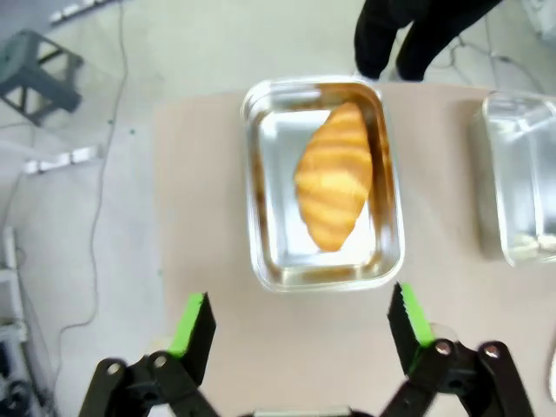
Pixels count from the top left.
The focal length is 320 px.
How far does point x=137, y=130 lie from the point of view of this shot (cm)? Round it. Around 123 cm.
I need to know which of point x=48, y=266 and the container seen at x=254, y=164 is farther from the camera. Point x=48, y=266 is the farther one.
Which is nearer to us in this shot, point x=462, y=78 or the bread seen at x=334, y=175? It looks like the bread seen at x=334, y=175 is nearer.
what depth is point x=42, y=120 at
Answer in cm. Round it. Its depth is about 126 cm.
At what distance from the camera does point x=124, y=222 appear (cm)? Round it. Roughly 120 cm from the viewpoint.
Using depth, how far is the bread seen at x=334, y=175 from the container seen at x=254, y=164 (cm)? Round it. Approximately 7 cm.
